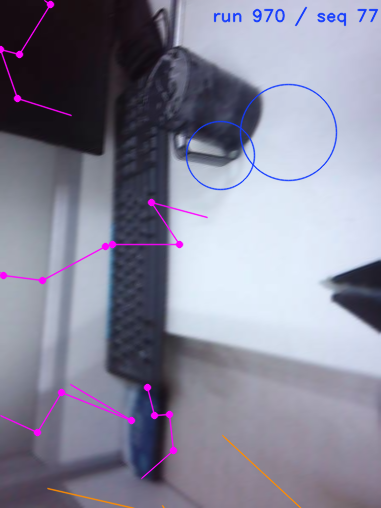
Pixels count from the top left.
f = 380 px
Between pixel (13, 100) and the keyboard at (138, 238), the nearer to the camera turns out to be pixel (13, 100).
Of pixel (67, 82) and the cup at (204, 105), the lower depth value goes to the cup at (204, 105).
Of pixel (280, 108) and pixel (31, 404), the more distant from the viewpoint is pixel (31, 404).
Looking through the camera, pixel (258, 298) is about 0.382 m away.
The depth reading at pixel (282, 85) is 0.381 m.
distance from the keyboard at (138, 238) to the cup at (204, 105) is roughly 0.222 m
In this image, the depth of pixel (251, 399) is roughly 0.442 m.
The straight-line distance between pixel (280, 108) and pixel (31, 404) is 0.512 m.
